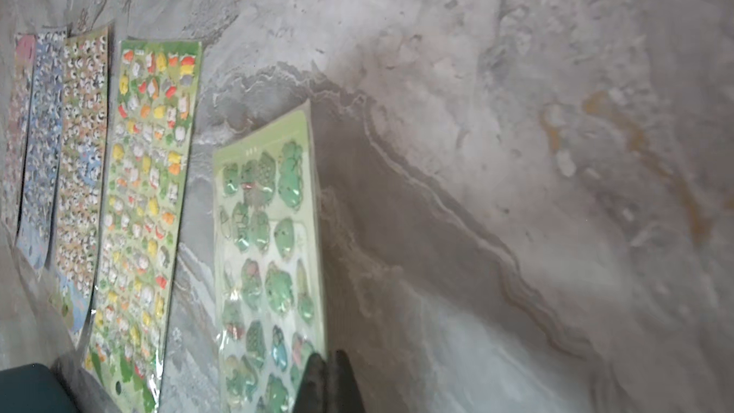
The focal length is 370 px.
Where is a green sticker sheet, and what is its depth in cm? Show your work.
Location: (157, 84)
Opposite edges: (117, 403), (161, 41)
Size in the image = √((161 − 117)² + (403 − 41)²) = 365 px
Actual size ≈ 23.0 cm
Distance from the camera = focal length × actual size ÷ size in the image = 370 × 23.0 ÷ 365 = 23.3 cm
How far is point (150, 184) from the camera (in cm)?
22.7
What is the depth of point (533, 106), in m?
0.10
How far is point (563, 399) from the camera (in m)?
0.09
